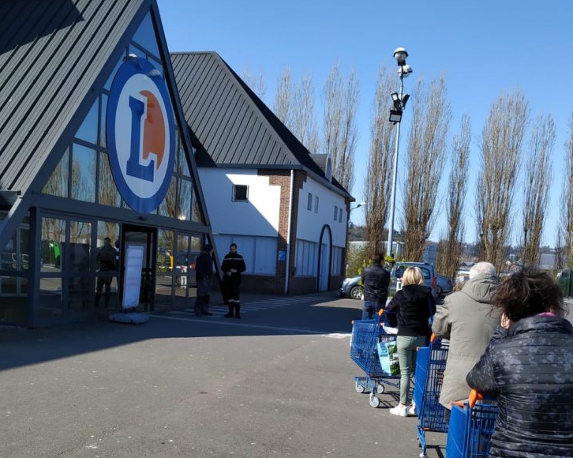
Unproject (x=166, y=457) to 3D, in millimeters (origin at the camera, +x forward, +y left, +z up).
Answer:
(5354, 1009, -1927)

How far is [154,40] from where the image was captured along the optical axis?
16247mm

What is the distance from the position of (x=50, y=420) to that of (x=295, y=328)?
9077 mm

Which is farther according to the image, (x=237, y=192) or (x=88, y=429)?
(x=237, y=192)

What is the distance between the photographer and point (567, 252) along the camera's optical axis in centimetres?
4136

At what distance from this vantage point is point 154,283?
16.2 metres

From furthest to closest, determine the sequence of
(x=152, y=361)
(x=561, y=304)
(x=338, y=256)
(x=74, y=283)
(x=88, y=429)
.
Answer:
(x=338, y=256) > (x=74, y=283) > (x=152, y=361) > (x=88, y=429) > (x=561, y=304)

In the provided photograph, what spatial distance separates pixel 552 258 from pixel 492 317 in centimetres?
4117

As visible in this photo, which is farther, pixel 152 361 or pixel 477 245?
pixel 477 245

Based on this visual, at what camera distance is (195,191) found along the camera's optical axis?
61.2 feet

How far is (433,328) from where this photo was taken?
5.24 metres

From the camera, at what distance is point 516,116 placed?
4092 cm

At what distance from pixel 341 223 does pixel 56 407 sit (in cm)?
3129

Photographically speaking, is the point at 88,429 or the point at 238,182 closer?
the point at 88,429

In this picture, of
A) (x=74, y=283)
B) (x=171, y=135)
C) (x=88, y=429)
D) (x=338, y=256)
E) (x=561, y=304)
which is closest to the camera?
(x=561, y=304)

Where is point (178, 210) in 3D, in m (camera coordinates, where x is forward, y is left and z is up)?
(17.55, 2.99, 0.51)

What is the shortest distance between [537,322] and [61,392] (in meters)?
5.94

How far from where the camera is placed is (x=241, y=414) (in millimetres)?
6882

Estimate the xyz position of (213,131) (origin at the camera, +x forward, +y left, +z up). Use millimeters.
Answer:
(28783, 3321, 4435)

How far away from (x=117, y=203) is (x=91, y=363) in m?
5.93

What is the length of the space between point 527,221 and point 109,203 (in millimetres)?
32987

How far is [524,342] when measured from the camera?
302cm

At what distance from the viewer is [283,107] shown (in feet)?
149
